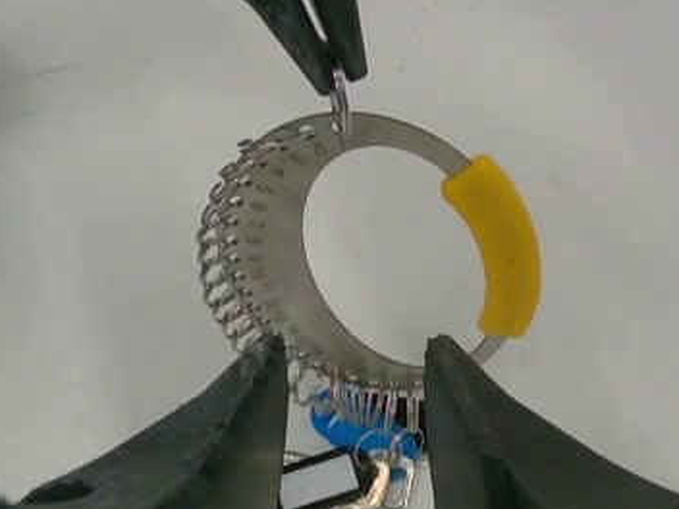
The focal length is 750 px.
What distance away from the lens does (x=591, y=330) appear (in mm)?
337

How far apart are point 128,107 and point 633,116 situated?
0.302 meters

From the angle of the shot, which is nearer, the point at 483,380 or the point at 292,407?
the point at 483,380

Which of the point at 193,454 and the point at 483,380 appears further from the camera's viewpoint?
the point at 483,380

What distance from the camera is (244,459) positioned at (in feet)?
0.302

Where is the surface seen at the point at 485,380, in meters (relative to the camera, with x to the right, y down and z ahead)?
(0.023, 0.020, 0.117)

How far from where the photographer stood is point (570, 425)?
0.305 meters

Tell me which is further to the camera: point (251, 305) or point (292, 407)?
point (292, 407)

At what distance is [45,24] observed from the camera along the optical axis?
51.8 centimetres

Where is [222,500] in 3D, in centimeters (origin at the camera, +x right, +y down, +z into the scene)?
(-1.2, 2.6, 7.8)

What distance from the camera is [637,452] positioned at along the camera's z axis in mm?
297

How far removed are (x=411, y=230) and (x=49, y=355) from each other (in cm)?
18.1

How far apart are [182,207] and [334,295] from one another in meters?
0.101

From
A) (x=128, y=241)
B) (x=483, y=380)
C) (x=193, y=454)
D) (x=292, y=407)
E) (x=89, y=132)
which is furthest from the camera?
(x=89, y=132)

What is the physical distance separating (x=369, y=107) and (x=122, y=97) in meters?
0.150

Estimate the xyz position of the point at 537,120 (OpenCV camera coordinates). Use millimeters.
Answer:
(116, -79, 439)

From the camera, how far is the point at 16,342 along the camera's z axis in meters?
0.340

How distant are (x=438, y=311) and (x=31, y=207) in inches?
8.67

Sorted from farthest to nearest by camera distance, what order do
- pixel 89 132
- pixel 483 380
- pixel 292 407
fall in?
pixel 89 132 > pixel 292 407 > pixel 483 380

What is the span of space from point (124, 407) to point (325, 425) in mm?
86

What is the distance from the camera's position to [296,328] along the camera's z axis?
0.214 m

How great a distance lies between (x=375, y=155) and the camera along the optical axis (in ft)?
1.383

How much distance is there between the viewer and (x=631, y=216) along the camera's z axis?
1.263 feet
